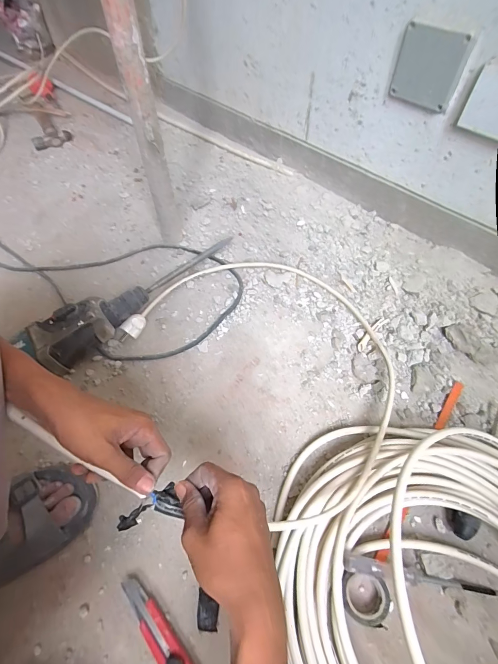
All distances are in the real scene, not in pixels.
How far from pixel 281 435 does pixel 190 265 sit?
364 mm

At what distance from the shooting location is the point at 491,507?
0.388 m

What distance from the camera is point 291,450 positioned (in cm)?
49.1

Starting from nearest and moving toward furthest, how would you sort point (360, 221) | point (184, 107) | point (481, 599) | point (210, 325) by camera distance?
point (481, 599) < point (210, 325) < point (360, 221) < point (184, 107)

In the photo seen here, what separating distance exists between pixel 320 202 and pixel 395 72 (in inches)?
11.10

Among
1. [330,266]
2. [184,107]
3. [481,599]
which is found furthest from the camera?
[184,107]

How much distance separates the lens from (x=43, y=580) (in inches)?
16.57

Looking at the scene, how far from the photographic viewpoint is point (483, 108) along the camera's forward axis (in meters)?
0.491

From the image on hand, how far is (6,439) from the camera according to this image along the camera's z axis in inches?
20.41

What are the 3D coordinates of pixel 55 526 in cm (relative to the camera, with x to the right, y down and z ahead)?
(-25.2, 25.3, 42.4)

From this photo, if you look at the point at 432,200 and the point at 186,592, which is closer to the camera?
the point at 186,592

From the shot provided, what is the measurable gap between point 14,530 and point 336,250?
2.313ft

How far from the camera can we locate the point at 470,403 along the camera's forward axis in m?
0.508

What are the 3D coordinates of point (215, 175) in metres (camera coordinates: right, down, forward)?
(-0.090, -0.421, 0.880)

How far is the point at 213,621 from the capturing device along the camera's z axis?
386mm

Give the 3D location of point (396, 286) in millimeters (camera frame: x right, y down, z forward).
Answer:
(289, -89, 638)

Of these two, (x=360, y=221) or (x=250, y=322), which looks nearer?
(x=250, y=322)

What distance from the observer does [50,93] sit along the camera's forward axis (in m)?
1.144

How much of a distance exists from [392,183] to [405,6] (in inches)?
10.88

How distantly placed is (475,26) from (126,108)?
1.013 metres

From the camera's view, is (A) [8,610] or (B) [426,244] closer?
(A) [8,610]

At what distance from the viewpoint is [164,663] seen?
36.4cm

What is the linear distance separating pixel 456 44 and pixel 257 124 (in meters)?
0.496
